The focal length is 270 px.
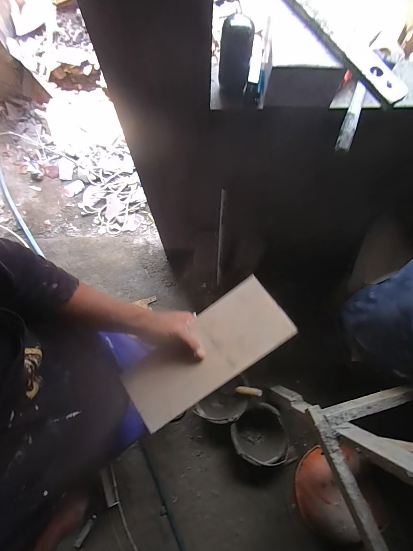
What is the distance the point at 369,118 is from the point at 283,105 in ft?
0.760

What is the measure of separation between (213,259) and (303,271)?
553 mm

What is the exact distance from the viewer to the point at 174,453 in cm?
122.4

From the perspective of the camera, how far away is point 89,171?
1.708 metres

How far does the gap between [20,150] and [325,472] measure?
2.485 meters

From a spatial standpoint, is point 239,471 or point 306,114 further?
point 239,471

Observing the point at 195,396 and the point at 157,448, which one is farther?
the point at 157,448

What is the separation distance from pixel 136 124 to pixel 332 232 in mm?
1002

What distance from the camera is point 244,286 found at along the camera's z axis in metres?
0.474

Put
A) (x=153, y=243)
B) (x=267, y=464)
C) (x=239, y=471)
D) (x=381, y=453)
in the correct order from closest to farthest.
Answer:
(x=381, y=453)
(x=267, y=464)
(x=239, y=471)
(x=153, y=243)

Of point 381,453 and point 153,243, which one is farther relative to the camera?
point 153,243

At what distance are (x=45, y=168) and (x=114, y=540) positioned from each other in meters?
2.068

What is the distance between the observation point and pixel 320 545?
116.1cm

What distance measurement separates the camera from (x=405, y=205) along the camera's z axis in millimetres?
1142

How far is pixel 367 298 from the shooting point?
940mm

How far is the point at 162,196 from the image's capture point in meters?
0.967

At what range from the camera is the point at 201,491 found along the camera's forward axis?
1.187 m

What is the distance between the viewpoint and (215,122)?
70.9 centimetres

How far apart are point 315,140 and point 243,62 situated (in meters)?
0.290

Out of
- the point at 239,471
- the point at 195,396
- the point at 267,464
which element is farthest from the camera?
the point at 239,471

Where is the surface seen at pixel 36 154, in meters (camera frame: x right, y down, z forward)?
(-1.066, -0.740, 1.771)

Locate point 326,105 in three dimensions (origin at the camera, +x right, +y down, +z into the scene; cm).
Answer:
(28.6, -39.7, 68.1)

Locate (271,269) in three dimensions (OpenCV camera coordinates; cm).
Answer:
(37.9, -2.3, 155.6)
